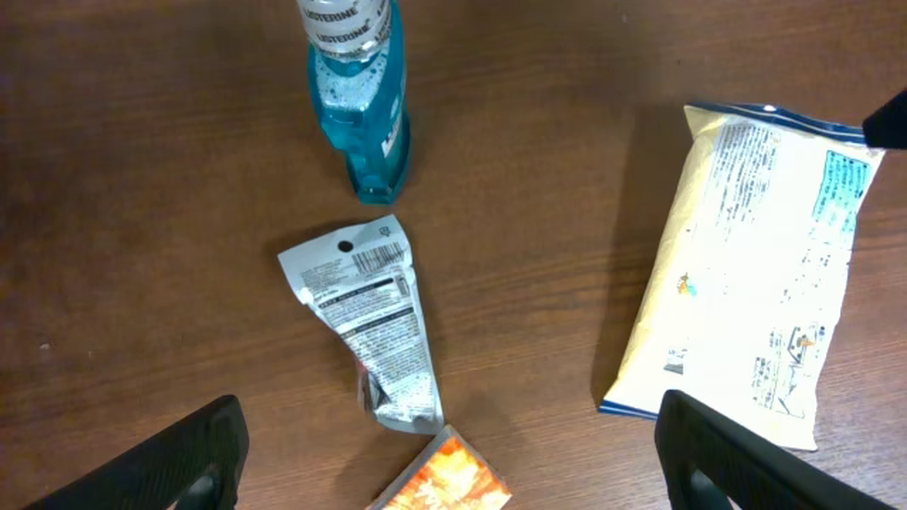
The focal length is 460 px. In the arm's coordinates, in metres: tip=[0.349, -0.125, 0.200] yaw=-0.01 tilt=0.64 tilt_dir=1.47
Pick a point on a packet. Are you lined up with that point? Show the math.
Packet: pixel (347, 269)
Spot straight below the gripper: (432, 364)
Error right in the picture ≈ -0.053 m
Error up in the picture ≈ 0.056 m
Picture right, in the arm's axes = (cos(yaw), sin(yaw)) = (cos(-0.01), sin(-0.01)) = (1.000, -0.010)
Picture up, in the arm's axes = (-sin(yaw), cos(yaw)) = (0.010, 1.000)
Move = error right × picture right + error up × picture up = -0.053 × (1.000, -0.010) + 0.056 × (0.010, 1.000) = (-0.052, 0.057) m
Goal = tip + move = (0.349, -0.125) + (-0.052, 0.057) = (0.297, -0.068) m
Length of the move = √((-0.052)² + 0.057²) = 0.077 m
Lined up (within 0.02 m)? 0.077 ≥ 0.02, so no
